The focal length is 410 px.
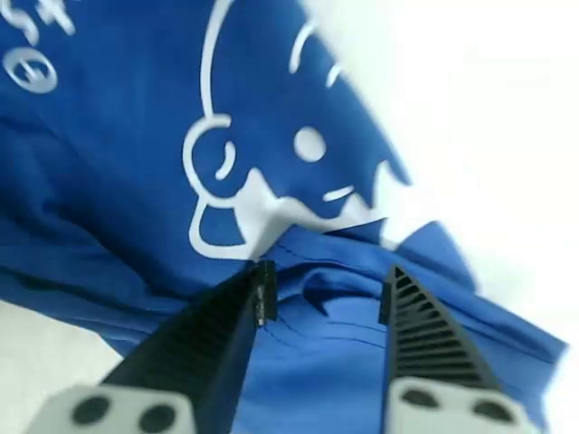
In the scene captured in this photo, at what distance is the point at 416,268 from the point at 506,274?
0.135 feet

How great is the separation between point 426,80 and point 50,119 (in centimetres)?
13.1

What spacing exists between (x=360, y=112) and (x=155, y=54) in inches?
2.86

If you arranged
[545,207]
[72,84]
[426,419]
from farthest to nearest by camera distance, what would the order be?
[545,207], [72,84], [426,419]

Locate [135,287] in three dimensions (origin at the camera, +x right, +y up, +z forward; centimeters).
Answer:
(-5.5, -2.8, 15.2)

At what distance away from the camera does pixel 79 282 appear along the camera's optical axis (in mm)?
146

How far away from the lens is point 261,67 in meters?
0.140

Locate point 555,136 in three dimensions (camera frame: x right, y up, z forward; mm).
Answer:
(103, 29, 157)

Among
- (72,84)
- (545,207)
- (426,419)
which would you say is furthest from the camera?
(545,207)

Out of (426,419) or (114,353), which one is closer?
(426,419)

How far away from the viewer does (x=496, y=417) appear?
0.071 meters

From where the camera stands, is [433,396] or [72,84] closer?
[433,396]

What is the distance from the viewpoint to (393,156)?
0.153m

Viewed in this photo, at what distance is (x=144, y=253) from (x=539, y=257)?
0.157 metres

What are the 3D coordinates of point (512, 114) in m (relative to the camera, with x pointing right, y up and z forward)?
(0.085, 0.036, 0.153)

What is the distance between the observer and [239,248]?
0.157 meters

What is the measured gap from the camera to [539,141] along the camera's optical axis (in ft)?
0.514

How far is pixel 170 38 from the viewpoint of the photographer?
0.134 metres

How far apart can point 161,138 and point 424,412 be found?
0.377 ft

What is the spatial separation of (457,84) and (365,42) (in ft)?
0.122

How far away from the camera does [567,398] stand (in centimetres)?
18.8

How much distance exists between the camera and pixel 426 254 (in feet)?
0.535

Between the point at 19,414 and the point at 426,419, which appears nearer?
the point at 426,419
